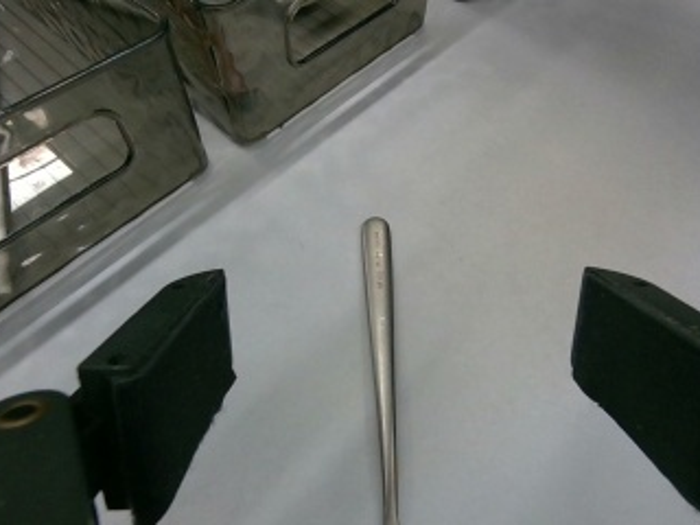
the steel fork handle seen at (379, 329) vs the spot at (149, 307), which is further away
the steel fork handle seen at (379, 329)
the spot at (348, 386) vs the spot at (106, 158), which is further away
the spot at (106, 158)
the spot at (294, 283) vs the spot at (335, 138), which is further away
the spot at (335, 138)
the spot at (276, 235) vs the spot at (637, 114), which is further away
the spot at (637, 114)
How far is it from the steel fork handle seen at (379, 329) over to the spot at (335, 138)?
about 0.109 metres
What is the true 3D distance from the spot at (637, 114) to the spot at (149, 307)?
about 0.284 metres
